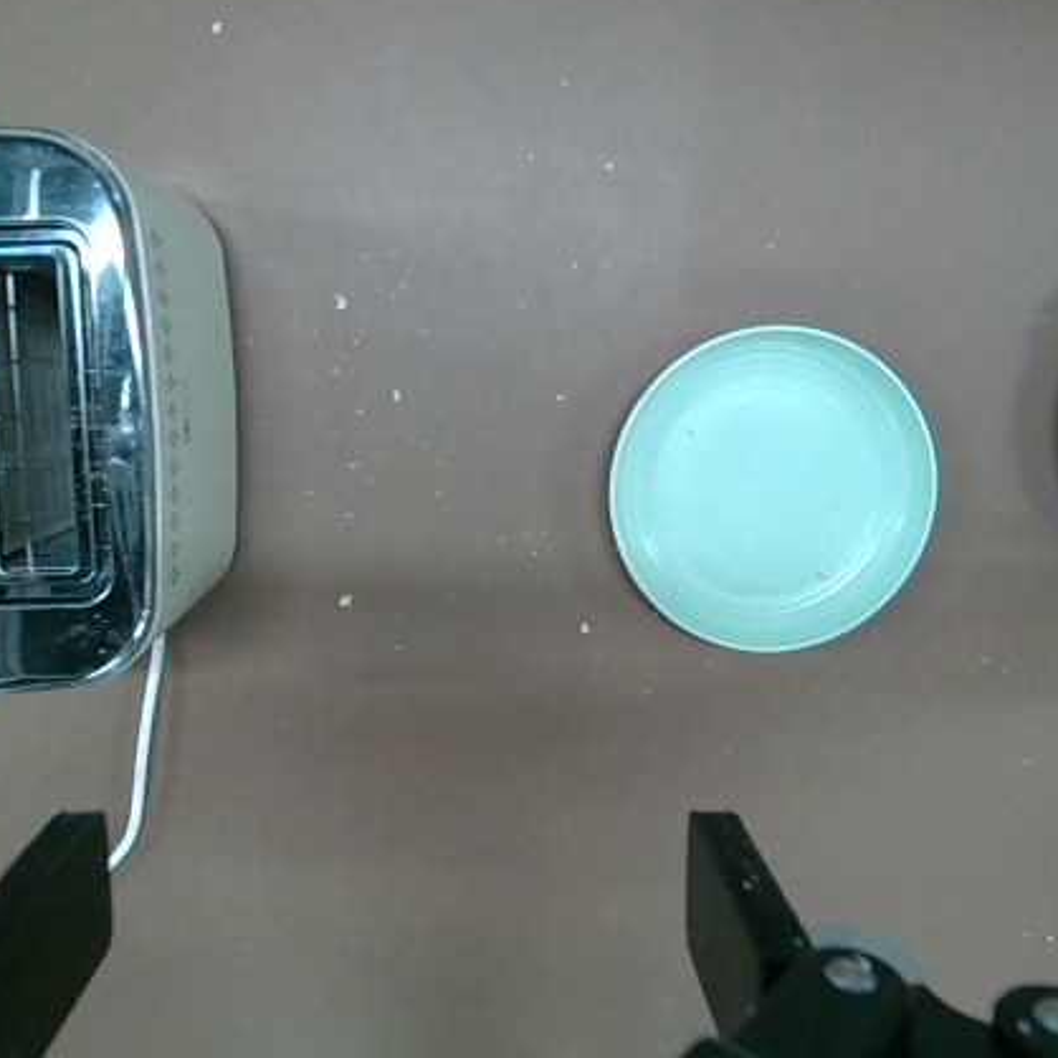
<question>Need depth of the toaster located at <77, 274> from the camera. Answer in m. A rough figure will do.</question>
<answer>0.42 m from the camera.</answer>
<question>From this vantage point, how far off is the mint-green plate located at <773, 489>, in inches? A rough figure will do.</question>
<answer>I'd say 24 in.</answer>
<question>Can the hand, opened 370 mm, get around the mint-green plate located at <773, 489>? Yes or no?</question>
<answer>Yes</answer>
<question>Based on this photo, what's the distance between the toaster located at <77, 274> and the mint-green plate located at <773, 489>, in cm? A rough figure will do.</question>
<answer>That's roughly 41 cm.</answer>
